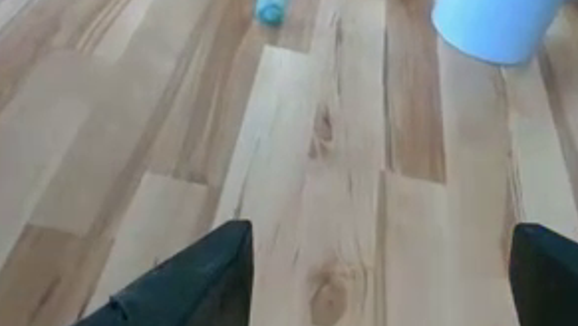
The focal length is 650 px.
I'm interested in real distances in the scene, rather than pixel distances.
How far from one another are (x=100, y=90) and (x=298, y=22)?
167 mm

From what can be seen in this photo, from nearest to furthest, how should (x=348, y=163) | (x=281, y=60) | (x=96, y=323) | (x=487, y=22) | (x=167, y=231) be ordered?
(x=96, y=323)
(x=167, y=231)
(x=348, y=163)
(x=281, y=60)
(x=487, y=22)

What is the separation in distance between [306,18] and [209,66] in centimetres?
10.5

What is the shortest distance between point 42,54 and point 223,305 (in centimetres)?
37.3

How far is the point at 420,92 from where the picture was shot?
0.463 m

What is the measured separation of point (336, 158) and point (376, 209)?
45 mm

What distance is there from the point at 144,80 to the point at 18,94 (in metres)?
0.073

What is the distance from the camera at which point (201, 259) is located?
9.0cm

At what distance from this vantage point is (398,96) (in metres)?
0.454

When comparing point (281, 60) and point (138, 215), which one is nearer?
point (138, 215)

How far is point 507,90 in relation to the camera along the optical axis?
48.6 cm

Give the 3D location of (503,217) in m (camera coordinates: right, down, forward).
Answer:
(0.133, 0.034, 0.390)

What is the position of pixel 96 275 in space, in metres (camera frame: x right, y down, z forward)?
(-0.091, 0.053, 0.316)

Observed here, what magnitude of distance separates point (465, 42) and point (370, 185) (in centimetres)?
18.7

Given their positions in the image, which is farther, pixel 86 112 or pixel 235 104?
pixel 235 104

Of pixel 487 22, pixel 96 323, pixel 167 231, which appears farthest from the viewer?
pixel 487 22

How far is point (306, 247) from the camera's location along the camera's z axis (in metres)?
0.348

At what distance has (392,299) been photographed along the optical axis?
1.100 feet

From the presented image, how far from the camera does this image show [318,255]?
347mm

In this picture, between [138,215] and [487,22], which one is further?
[487,22]

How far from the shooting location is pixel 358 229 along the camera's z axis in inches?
14.30

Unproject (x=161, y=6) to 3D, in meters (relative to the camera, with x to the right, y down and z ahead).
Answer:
(-0.093, -0.115, 0.477)

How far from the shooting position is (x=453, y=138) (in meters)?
0.433
